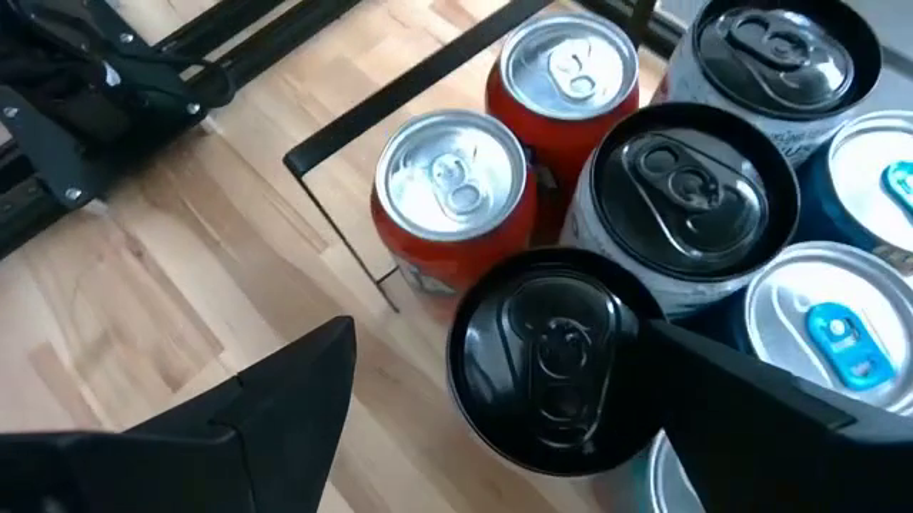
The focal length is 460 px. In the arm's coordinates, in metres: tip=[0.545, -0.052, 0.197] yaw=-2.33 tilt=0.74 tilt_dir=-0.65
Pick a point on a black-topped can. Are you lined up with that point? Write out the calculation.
Black-topped can: at (554, 355)
Where the gripper would land if it went straight down: (510, 338)
Offset right in the picture ≈ 0.010 m
Offset up in the picture ≈ -0.005 m
Picture right, in the arm's axes = (cos(yaw), sin(yaw)) = (cos(-2.33), sin(-2.33)) = (-0.688, -0.725)
Picture up, in the arm's axes = (-sin(yaw), cos(yaw)) = (0.725, -0.688)
Move = offset right · picture right + offset up · picture up = 0.010 · (-0.688, -0.725) + (-0.005) · (0.725, -0.688) = (-0.011, -0.004) m
New position = tip + move = (0.545, -0.052) + (-0.011, -0.004) = (0.534, -0.056) m
Length of the move = √((-0.011)² + (-0.004)²) = 0.012 m
Lined up (within 0.02 m)? 0.012 < 0.02, so yes
